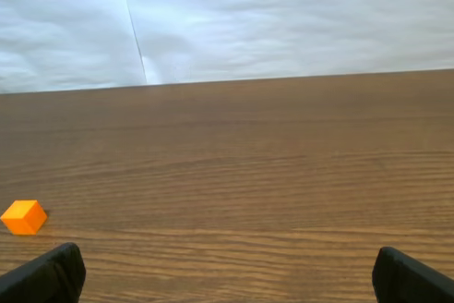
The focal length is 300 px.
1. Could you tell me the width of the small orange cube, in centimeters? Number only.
4.0
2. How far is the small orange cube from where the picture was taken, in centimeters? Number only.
30.7
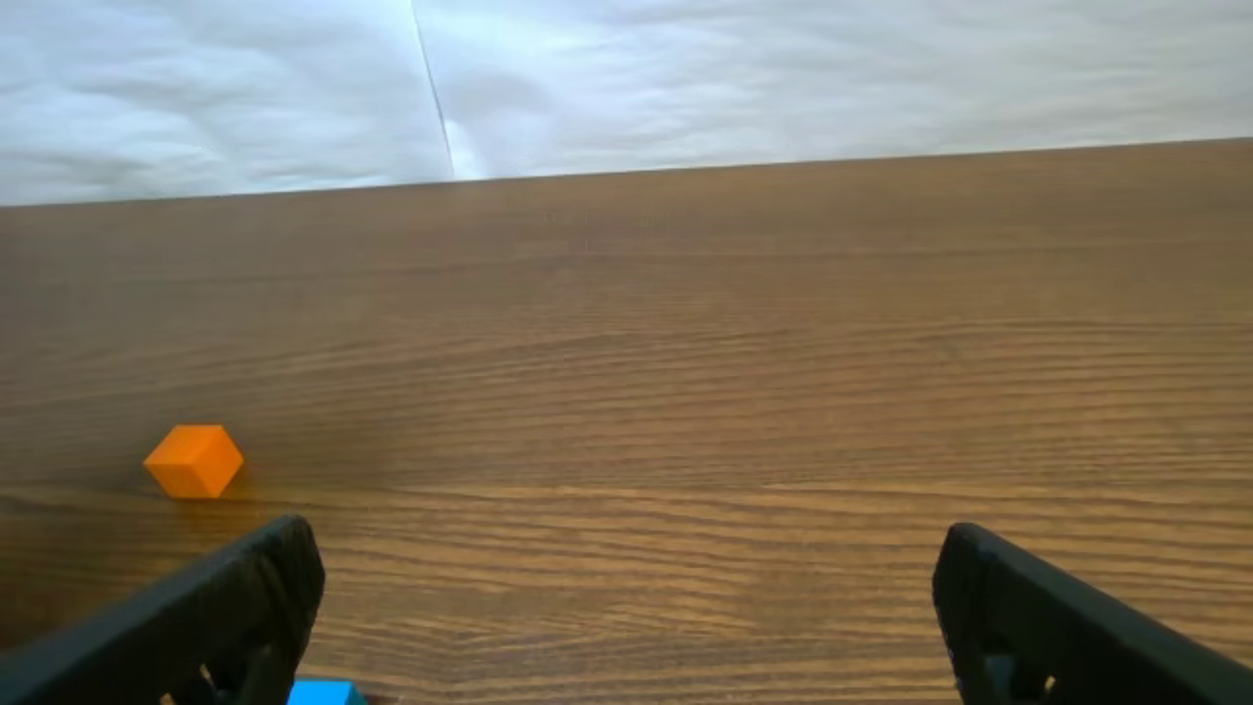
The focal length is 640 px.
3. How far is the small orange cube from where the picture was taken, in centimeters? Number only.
30.7
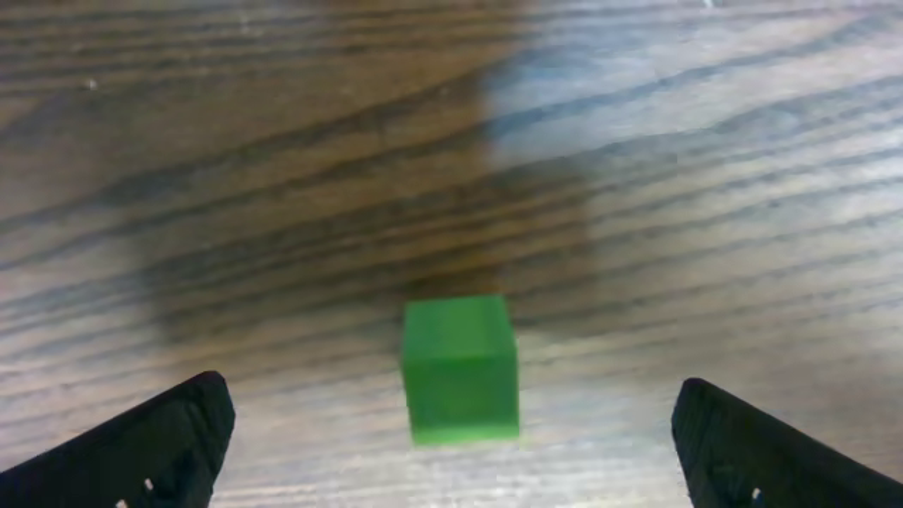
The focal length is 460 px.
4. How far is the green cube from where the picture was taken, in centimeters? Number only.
10.1
